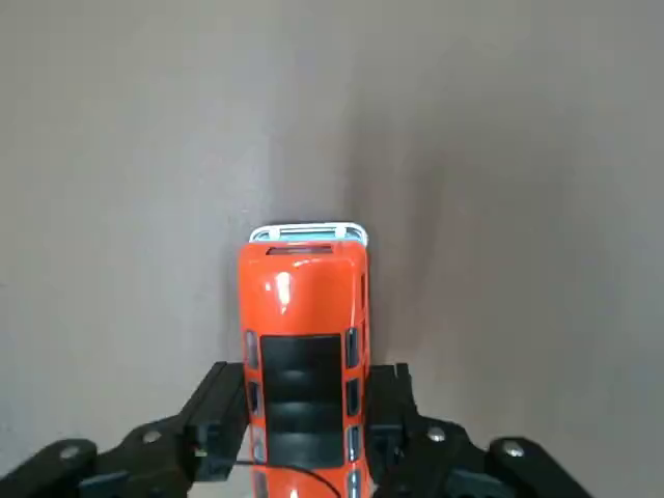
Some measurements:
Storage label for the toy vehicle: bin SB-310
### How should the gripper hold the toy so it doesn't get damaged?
Gently, by its two sides.

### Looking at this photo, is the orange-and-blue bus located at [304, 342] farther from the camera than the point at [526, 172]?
no

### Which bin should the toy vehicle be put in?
The toy vehicle should go in bin SB-310.

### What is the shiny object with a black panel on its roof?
It is an orange toy vehicle.

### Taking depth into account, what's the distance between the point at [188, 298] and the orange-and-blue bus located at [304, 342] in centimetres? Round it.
8 cm

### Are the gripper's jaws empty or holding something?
Holding something.

